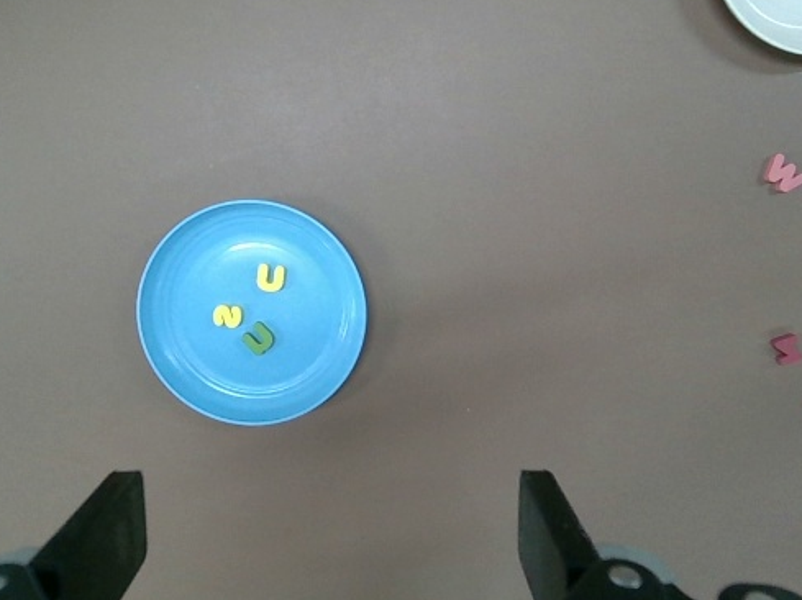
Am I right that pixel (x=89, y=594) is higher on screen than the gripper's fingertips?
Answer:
no
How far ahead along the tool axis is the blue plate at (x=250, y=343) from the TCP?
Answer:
393 millimeters
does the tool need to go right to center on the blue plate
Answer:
no
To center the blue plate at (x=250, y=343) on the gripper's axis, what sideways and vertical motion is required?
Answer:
100 millimeters to the left, then 59 millimeters down
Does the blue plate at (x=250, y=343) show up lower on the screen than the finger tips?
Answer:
no
